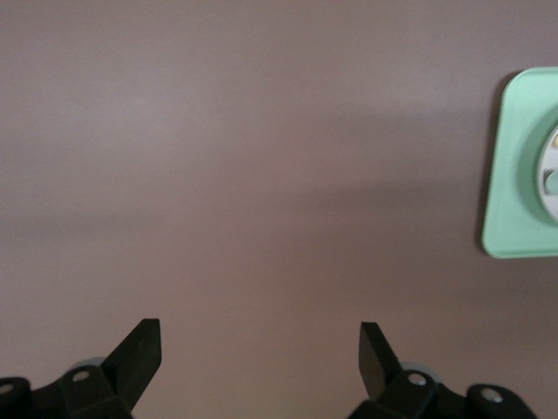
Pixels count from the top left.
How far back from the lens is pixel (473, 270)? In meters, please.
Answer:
0.526 m.
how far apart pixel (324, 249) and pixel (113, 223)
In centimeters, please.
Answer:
Close to 30.9 cm.
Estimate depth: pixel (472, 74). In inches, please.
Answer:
Its depth is about 17.6 in.
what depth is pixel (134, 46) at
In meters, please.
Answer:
Roughly 0.423 m.
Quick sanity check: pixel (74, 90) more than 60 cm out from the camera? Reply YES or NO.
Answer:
NO
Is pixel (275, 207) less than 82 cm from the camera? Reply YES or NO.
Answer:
YES
